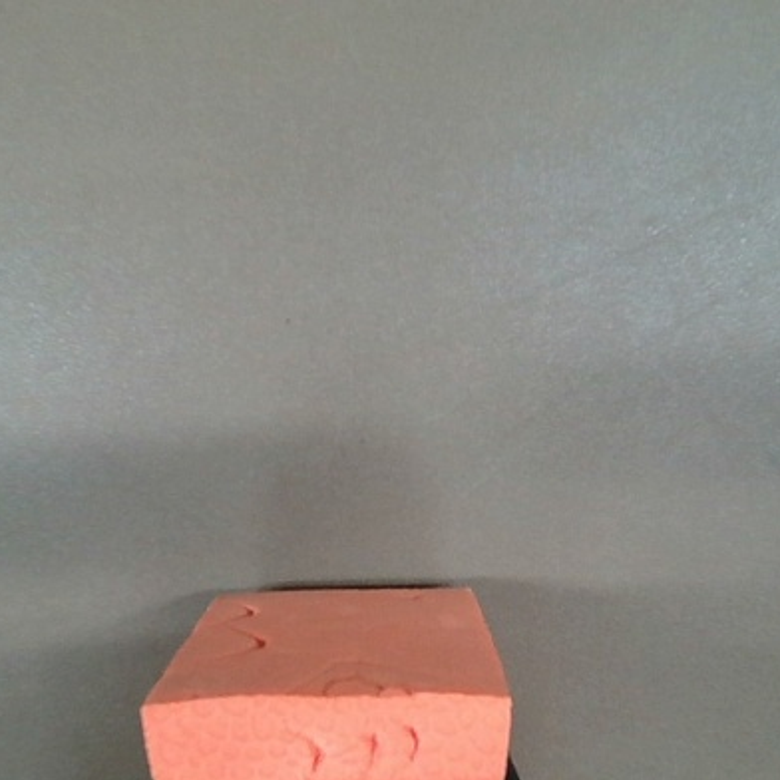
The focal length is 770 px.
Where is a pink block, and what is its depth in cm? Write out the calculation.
Location: (325, 727)
Opposite edges: (152, 772), (504, 772)
Span in the image = 504 − 152 = 352 px
Actual span ≈ 5.5 cm
Distance from the camera = focal length × actual span / span in the image = 770 × 5.5 / 352 = 12.0 cm
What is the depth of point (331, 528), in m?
0.189
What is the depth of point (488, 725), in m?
0.118
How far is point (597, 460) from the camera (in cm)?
18.6
